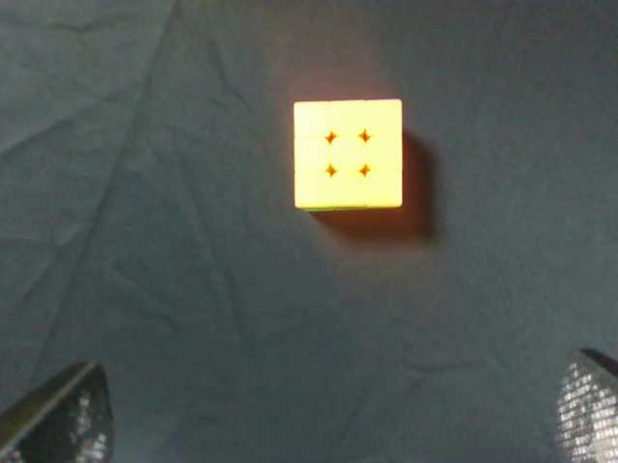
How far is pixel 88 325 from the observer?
14.91 inches

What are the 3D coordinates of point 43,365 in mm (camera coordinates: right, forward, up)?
(-171, 380, -85)

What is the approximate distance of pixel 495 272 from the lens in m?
0.371

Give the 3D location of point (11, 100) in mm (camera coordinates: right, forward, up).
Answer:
(-190, 377, 84)

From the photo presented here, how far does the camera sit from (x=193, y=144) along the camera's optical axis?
37.5 centimetres

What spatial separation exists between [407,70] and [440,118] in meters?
0.036

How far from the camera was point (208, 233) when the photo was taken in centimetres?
37.6

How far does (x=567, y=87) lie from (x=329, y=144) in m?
0.163

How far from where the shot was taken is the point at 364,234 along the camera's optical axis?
37.4cm

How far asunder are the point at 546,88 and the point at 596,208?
81 mm

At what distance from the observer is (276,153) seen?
37.4 cm

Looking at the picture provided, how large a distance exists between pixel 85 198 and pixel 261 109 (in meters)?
0.125

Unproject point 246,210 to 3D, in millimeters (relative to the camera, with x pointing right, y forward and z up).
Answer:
(-41, 375, 14)

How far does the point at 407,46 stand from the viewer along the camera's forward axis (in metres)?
0.371

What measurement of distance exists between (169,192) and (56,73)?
103mm

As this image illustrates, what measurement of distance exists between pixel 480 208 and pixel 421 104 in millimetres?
75

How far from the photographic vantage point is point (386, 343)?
0.373 m

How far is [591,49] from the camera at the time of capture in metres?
0.367
